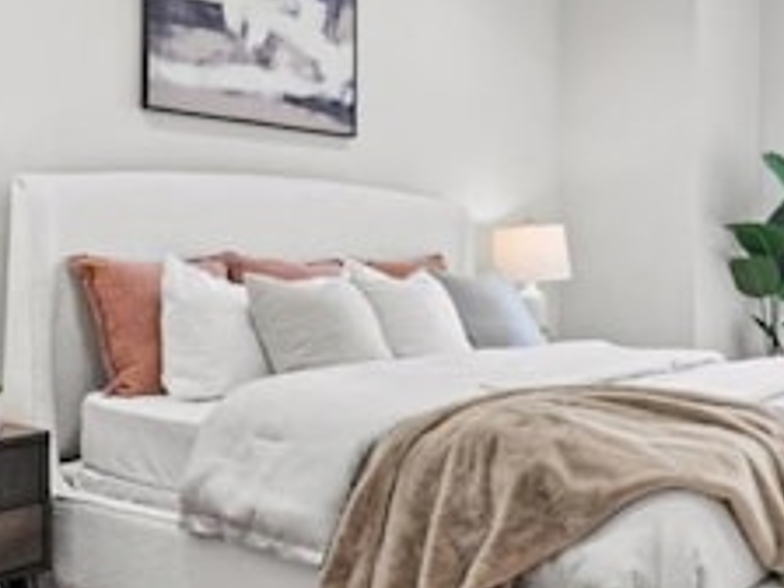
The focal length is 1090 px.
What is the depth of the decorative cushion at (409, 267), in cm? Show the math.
Endpoints: (365, 266), (444, 258)
Physical size ≈ 32.0 cm
Size in pixels = √((444 − 365)² + (266 − 258)²) = 79 px
Distance from the camera = focal length × physical size / size in pixels = 1090 × 32.0 / 79 = 441.5 cm
